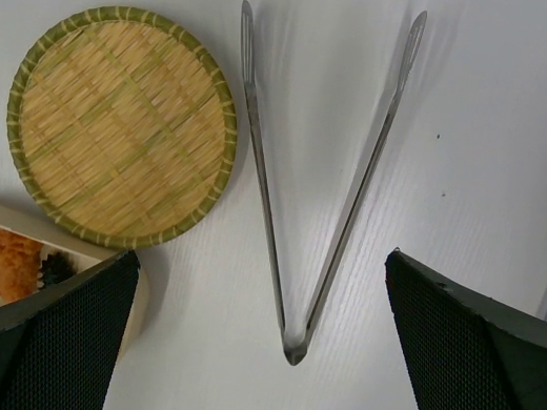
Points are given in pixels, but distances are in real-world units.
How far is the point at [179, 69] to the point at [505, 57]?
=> 23.6 cm.
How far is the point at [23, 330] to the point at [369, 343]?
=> 30.6 cm.
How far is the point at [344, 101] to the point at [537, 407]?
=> 26.7 cm.
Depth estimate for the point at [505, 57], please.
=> 29.5 cm.
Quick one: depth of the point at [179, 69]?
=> 30.0 cm.
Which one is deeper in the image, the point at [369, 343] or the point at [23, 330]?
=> The point at [369, 343].
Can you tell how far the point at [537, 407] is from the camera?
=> 6.7 cm.
